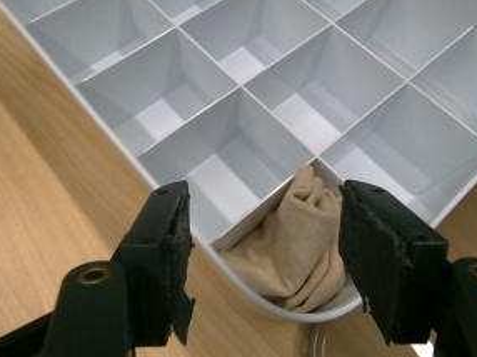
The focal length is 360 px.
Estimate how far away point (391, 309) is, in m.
0.072
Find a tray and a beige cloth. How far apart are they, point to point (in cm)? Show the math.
Tray: pixel (384, 82), depth ≈ 23.0 cm
Beige cloth: pixel (286, 259), depth ≈ 18.6 cm
Difference across the image ≈ 12.4 cm
Depth difference = 23.0 − 18.6 = 4.4 cm
Total distance = √(difference across the image² + depth difference²) = √(12.4² + 4.4²) = 13.2 cm
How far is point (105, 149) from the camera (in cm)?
25.8
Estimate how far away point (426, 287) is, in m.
0.068
